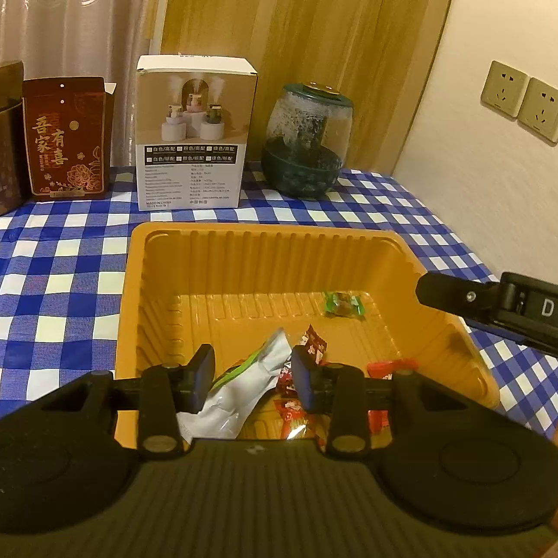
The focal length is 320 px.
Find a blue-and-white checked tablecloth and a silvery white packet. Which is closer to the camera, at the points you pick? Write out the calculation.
Blue-and-white checked tablecloth: pixel (26, 268), depth ≈ 27.8 cm
Silvery white packet: pixel (237, 402), depth ≈ 20.9 cm
Comparison: 20.9 < 27.8
Closer to the camera: silvery white packet
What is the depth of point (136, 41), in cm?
91.9
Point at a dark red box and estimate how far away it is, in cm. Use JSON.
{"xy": [67, 138], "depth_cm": 31.9}
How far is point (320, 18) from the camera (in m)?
0.386
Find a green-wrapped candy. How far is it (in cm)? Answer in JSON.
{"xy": [343, 302], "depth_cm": 31.2}
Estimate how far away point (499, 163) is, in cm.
40.7
